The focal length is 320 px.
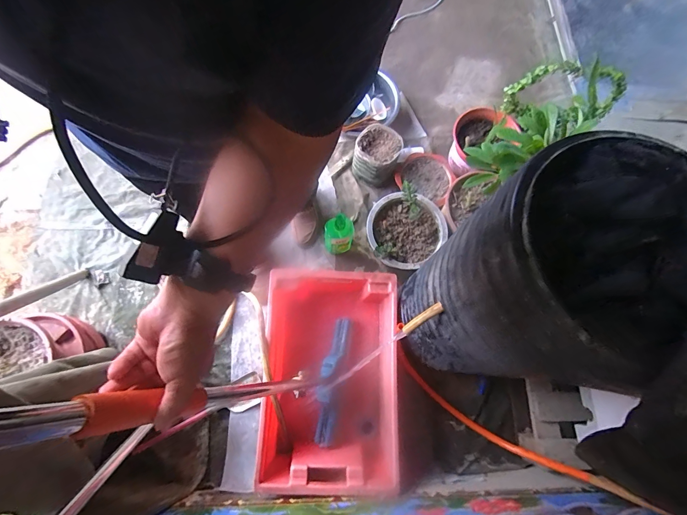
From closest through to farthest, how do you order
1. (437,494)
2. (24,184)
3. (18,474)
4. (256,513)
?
(18,474) < (256,513) < (437,494) < (24,184)

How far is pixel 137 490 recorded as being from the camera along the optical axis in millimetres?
871

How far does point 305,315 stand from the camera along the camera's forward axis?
3.546 ft

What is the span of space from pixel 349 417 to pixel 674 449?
0.800 metres

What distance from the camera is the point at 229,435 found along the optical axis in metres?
1.016

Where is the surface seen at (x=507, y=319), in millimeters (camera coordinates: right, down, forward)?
(219, 82, 432)

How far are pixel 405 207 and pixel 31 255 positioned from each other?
4.271ft

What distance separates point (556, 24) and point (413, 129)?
0.967m

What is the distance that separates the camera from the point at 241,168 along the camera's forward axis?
307mm

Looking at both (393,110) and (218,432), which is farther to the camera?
(393,110)

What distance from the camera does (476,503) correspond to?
77.6 cm

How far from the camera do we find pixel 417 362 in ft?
3.401

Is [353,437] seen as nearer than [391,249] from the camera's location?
Yes

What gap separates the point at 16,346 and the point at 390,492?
1.070 m

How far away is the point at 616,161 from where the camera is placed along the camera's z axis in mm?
412

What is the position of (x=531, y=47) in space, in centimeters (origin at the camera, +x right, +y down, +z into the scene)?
(91.6, -102.1, 157.7)

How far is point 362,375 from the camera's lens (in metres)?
1.058

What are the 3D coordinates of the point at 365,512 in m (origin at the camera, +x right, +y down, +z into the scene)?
(0.052, 0.592, 0.753)

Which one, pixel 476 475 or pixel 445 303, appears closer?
pixel 445 303

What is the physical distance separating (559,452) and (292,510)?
2.532ft

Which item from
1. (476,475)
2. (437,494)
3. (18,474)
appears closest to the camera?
(18,474)

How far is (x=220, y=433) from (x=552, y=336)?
3.315 feet

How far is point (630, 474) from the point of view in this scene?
12.70 inches
